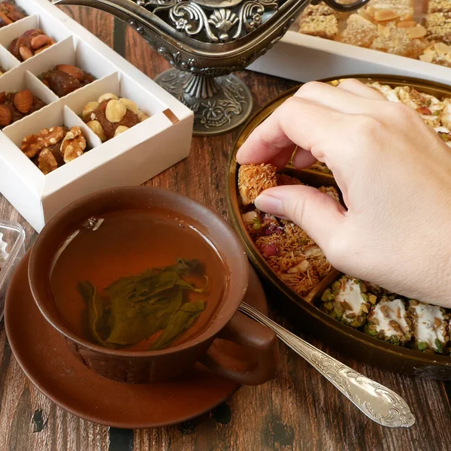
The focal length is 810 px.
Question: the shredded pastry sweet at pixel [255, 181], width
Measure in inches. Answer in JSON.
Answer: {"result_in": 1}

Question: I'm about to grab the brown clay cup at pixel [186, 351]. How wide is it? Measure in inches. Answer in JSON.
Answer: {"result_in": 3}

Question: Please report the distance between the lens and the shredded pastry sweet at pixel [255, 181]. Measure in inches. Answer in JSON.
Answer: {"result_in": 18}

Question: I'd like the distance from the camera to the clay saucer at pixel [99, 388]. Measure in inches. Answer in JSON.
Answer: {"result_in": 15}

